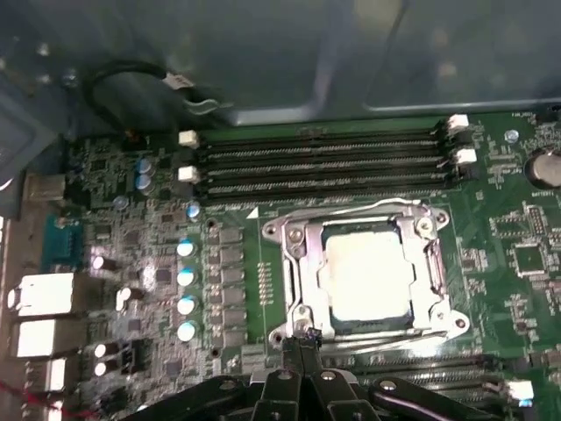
What's the distance between the surface at (x=521, y=288) and the surface at (x=69, y=135) (cm)?
Answer:
24.2 centimetres
How far away does the surface at (x=350, y=49) sit from the point where this was shot (cm)?
Answer:
15.3 centimetres
If you measured from the camera, would the surface at (x=69, y=135) or the surface at (x=254, y=192) be closer?
Answer:
the surface at (x=69, y=135)
Distance of the surface at (x=49, y=56) from the lens (cm)?
Answer:
13.7 centimetres
